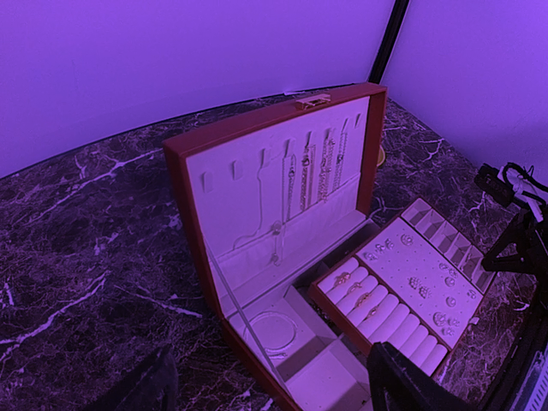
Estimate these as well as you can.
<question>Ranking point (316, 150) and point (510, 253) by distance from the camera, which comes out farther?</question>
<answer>point (510, 253)</answer>
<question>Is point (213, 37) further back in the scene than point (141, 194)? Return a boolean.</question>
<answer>true</answer>
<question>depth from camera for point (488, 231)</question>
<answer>478 millimeters</answer>
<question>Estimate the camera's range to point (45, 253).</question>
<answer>323 millimeters</answer>
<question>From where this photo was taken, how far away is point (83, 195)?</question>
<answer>399 millimeters</answer>
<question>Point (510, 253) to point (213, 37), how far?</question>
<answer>713 millimeters</answer>
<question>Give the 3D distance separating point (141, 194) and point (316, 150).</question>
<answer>281 millimeters</answer>
